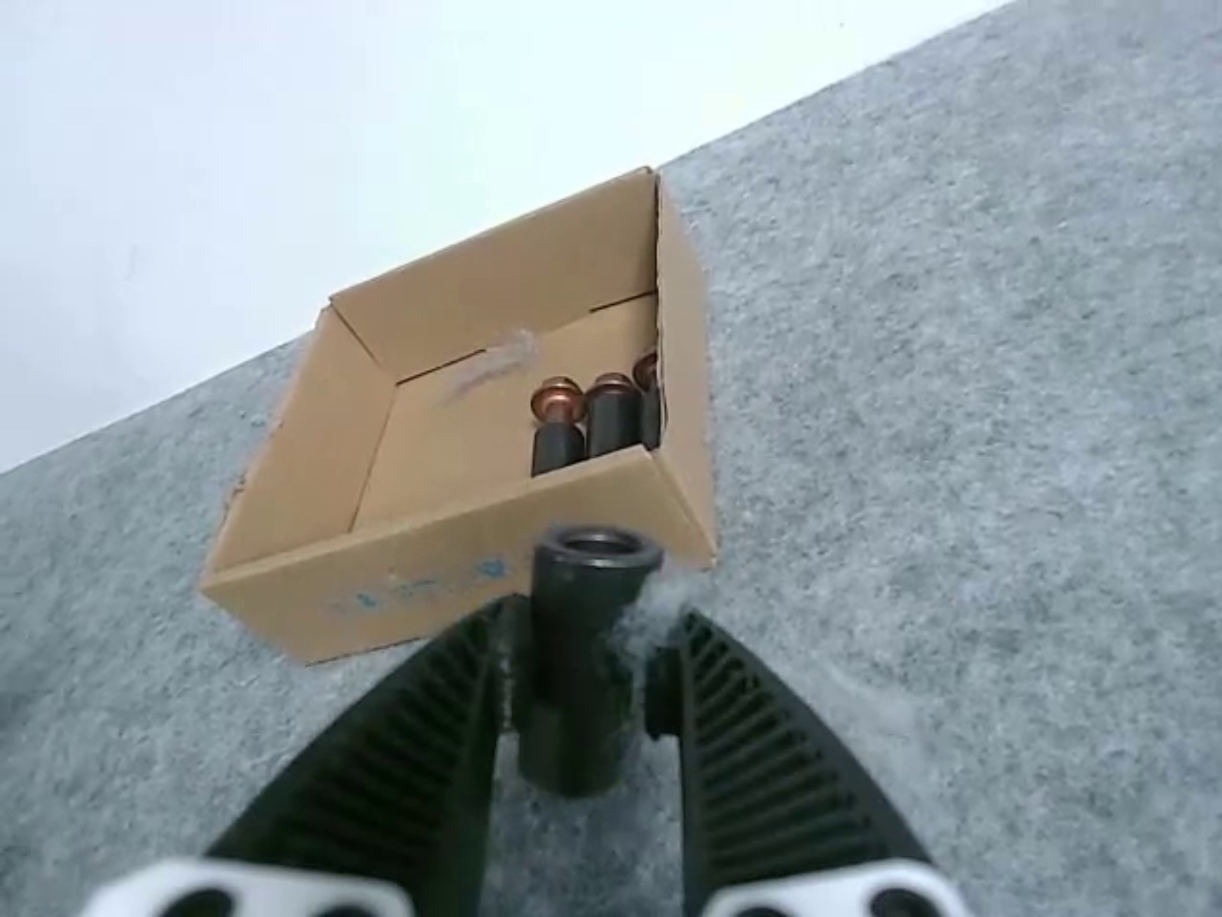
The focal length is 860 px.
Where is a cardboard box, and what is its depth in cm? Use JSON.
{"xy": [367, 482], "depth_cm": 34.1}
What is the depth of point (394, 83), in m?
0.40
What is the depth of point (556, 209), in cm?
32.8
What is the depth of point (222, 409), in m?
0.46
